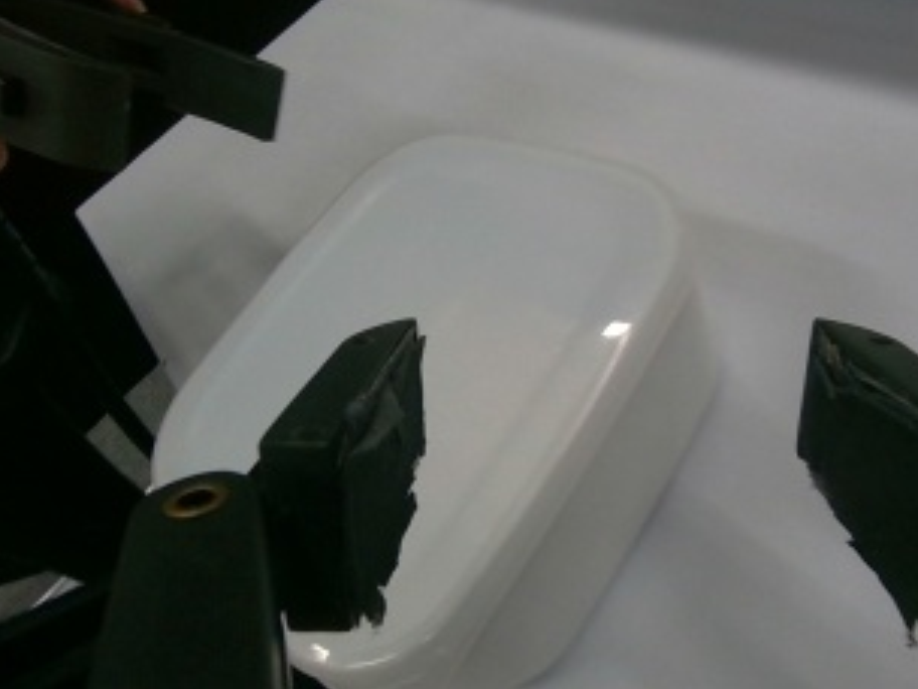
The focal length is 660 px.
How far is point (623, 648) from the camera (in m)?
0.16
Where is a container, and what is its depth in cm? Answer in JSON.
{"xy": [496, 364], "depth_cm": 14.1}
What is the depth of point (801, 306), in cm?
19.2
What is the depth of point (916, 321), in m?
0.18
